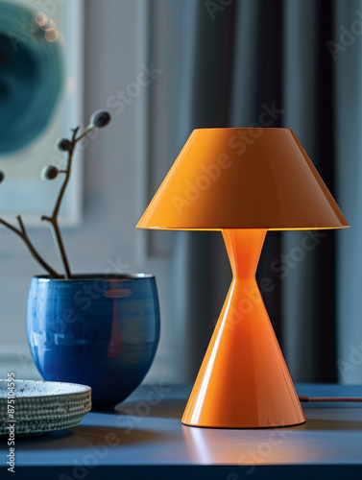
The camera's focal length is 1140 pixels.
Query: Roughly how long would you say the orange table lamp is?
Result: 0.35 m
Query: Width of the orange table lamp please.
Result: 0.25 m
Query: Compute the depth of the orange table lamp in camera coordinates.
Result: 1.29 m
Query: Can you tell whether the blue ceramic pot is broader than 0.2 m?
Result: no
